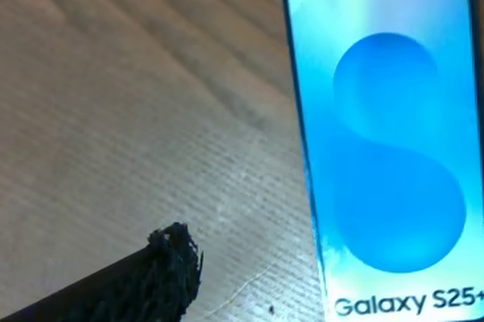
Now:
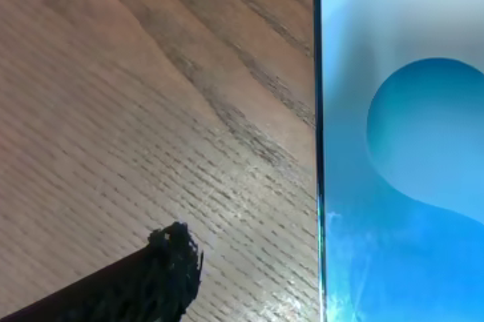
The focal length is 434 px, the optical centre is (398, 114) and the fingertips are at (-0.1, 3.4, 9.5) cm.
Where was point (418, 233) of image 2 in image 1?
[383, 169]
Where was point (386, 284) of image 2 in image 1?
[362, 211]
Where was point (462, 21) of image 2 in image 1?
[396, 4]
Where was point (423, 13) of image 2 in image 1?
[366, 1]
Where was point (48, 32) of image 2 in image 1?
[73, 47]
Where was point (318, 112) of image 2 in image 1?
[295, 86]
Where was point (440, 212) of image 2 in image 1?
[398, 151]
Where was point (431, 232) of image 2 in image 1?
[393, 165]
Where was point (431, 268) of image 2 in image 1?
[395, 193]
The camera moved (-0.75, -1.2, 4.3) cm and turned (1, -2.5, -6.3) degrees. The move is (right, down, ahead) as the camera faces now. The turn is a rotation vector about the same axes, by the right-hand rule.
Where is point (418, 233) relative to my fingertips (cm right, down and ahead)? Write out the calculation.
Match in image 1: (383, 169)
Lens distortion: small
With the camera's turn undone = (383, 169) rotated by (-1, 2.5, 6.3) degrees = (396, 176)
Disparity in y = 176 - 233 = -57 px
Pixels from centre = 176 - 114 = 62 px
Depth = (focal length * move down - pixels from centre * move ahead) / disparity = (434 * (-1.2) - 62 * 4.3) / (-57) = (-520.8 - 266.6) / (-57) = -787.4 / (-57) = 13.8 cm
Right of the camera = (x - centre x) * depth / focal length = (418 - 398) * 13.8 / 434 = 0.6 cm
Down from the camera = (y - centre y) * depth / focal length = (233 - 114) * 13.8 / 434 = 3.8 cm
Offset = (right, down, depth) - fingertips = (0.6, 3.8, 13.8) - (-0.1, 3.4, 9.5) = (0.7, 0.4, 4.3) cm
If I closed now, would that point be between the fingertips? no
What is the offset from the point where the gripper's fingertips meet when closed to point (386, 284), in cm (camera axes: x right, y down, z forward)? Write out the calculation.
Match in image 1: (362, 211)
Lens distortion: small
With the camera's turn undone = (362, 211) rotated by (-1, 2.5, 6.3) degrees = (370, 215)
Disparity in y = 215 - 284 = -69 px
Pixels from centre = 215 - 114 = 101 px
Depth = (focal length * move down - pixels from centre * move ahead) / disparity = (434 * (-1.2) - 101 * 4.3) / (-69) = (-520.8 - 434.3) / (-69) = -955.1 / (-69) = 13.8 cm
Right of the camera = (x - centre x) * depth / focal length = (386 - 398) * 13.8 / 434 = -0.4 cm
Down from the camera = (y - centre y) * depth / focal length = (284 - 114) * 13.8 / 434 = 5.4 cm
Offset = (right, down, depth) - fingertips = (-0.4, 5.4, 13.8) - (-0.1, 3.4, 9.5) = (-0.3, 2.0, 4.3) cm
If I closed now, would that point be between the fingertips? no
